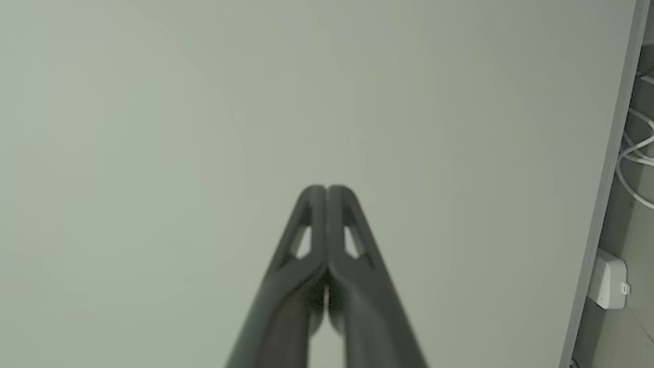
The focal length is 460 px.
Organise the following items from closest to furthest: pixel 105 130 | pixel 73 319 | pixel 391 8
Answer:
pixel 391 8 → pixel 105 130 → pixel 73 319

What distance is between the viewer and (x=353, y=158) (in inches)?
27.54

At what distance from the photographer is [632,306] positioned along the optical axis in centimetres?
78.9

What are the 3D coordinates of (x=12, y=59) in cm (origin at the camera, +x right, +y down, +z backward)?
(-44.6, -17.6, -63.1)

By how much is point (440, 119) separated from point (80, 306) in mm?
717

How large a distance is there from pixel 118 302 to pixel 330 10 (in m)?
0.632

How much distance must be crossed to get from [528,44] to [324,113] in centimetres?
30.3

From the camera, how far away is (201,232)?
0.759m

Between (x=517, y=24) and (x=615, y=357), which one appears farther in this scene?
(x=615, y=357)

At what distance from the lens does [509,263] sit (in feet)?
2.606

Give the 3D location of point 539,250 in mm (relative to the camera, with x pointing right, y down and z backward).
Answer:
(368, 115, -782)

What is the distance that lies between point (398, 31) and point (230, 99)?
0.257 metres

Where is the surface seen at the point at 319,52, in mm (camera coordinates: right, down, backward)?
(-12, -183, -627)

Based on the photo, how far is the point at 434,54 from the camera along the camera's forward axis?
630 mm

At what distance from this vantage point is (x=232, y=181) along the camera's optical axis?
717 millimetres

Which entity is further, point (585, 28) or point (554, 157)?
point (554, 157)

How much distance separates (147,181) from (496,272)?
0.612 metres

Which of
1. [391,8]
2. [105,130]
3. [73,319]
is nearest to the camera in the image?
[391,8]

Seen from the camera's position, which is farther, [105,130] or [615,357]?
[615,357]

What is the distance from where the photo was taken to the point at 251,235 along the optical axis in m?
0.762

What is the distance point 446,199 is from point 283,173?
266mm

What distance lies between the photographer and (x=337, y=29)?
24.13 inches

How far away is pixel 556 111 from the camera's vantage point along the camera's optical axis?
66.9 centimetres
